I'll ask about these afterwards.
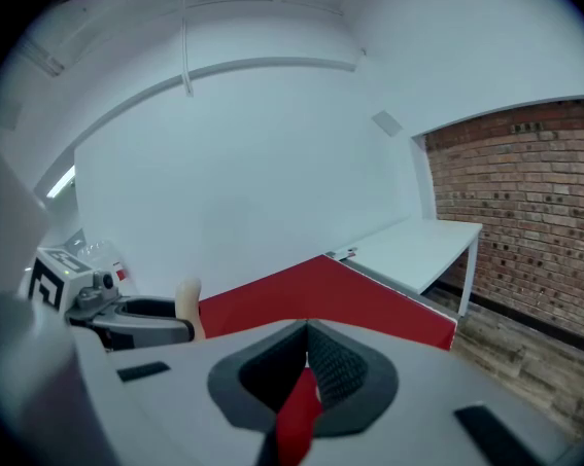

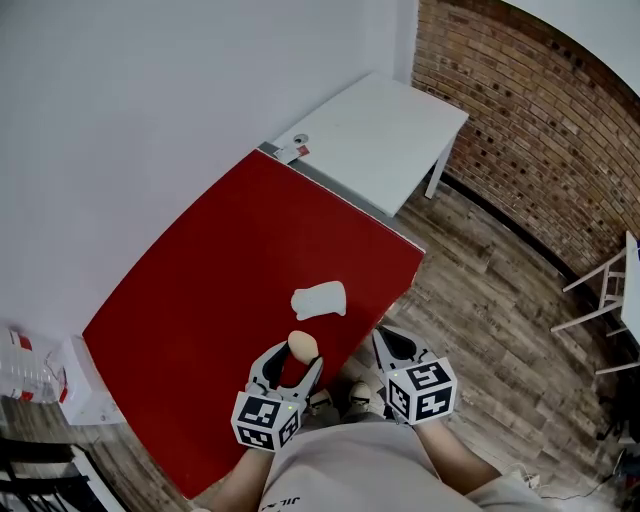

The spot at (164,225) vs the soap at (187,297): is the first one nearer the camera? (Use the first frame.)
nope
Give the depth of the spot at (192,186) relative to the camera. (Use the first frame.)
about 81.7cm
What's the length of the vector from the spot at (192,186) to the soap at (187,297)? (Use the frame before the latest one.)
about 89.4cm
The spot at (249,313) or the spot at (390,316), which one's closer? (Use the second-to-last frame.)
the spot at (390,316)
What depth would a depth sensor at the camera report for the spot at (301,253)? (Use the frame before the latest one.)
about 99.8cm
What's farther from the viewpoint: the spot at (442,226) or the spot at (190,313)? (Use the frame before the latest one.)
the spot at (442,226)
